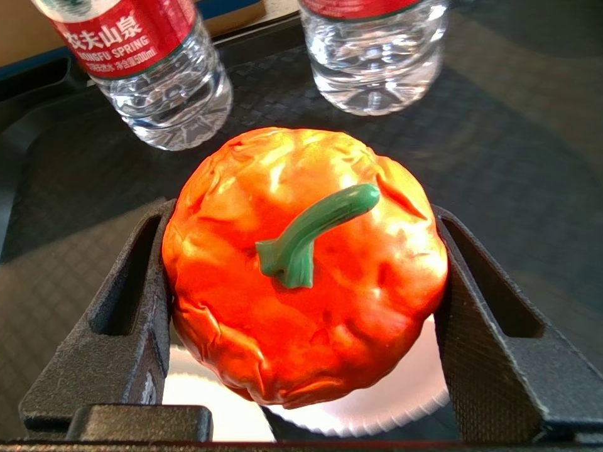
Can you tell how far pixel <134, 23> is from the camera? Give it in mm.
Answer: The depth is 194 mm.
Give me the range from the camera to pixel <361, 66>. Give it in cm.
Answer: Roughly 22.3 cm.
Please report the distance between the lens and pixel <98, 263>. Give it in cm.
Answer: Approximately 23.8 cm.
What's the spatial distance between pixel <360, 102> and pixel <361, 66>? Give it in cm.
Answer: They're about 2.5 cm apart.
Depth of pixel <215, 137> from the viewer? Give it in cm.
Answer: Close to 27.4 cm.
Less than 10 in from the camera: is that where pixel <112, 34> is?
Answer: Yes
